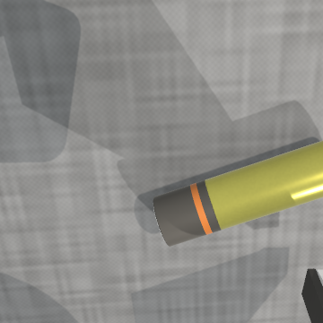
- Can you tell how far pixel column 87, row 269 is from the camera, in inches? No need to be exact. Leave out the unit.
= 5
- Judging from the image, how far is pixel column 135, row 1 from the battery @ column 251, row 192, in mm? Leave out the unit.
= 54
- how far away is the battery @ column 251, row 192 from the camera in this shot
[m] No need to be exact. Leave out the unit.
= 0.10
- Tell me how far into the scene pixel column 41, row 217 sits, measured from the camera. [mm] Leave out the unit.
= 113
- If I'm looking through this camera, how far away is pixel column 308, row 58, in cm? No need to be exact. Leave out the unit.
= 9
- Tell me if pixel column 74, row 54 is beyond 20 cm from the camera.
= no
